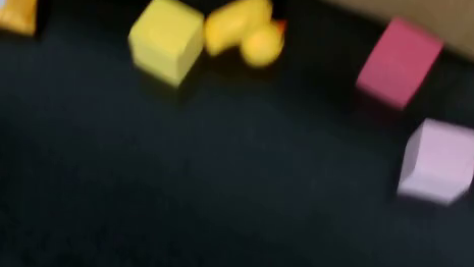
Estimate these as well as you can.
(1) Quick check: width of the yellow cube at (165, 38) in centimeters? Tell me briefly.
Solution: A gripper closing on the yellow cube at (165, 38) needs an opening of about 5.1 cm.
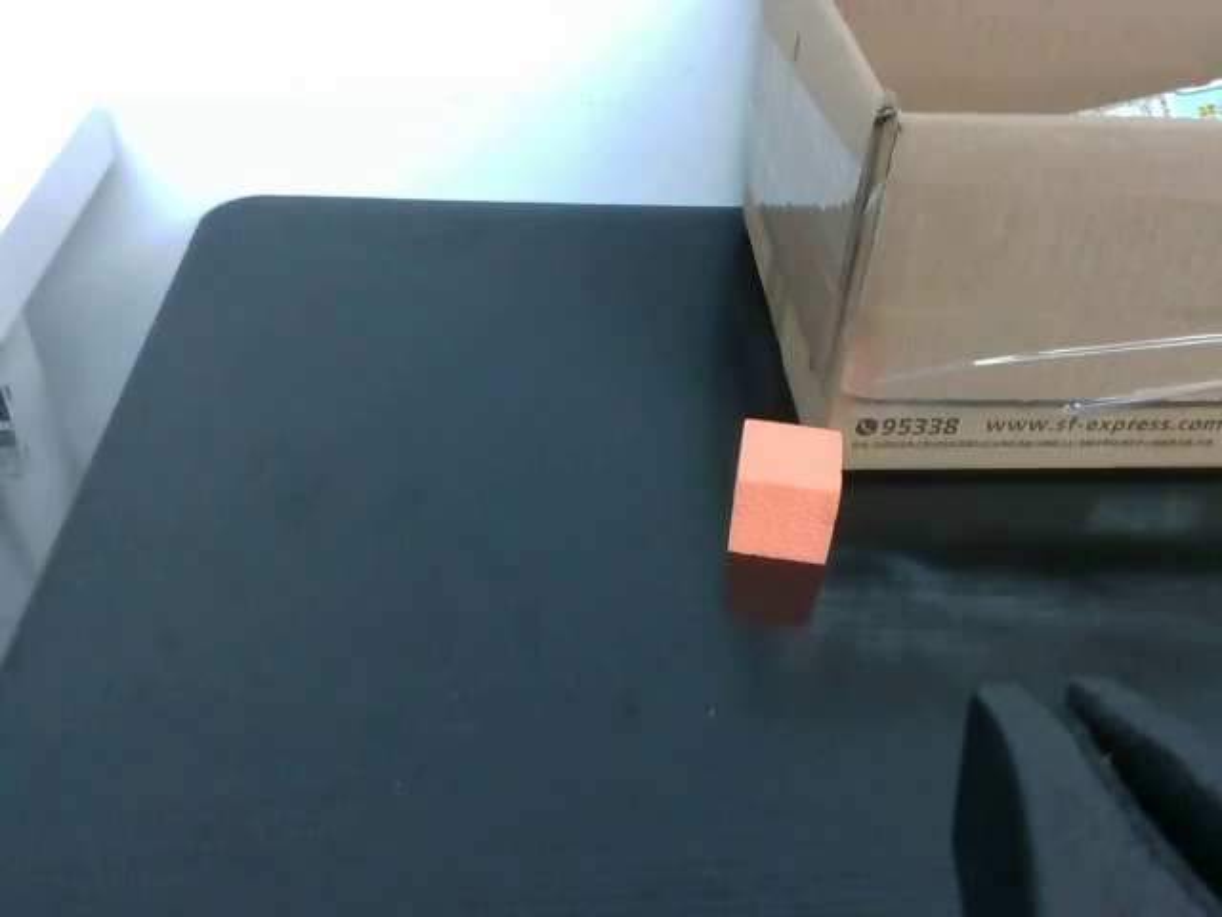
(2) Quick check: width of the orange cube at (791, 467) in centimeters? Tell me briefly.
Solution: A gripper closing on the orange cube at (791, 467) needs an opening of about 3.7 cm.
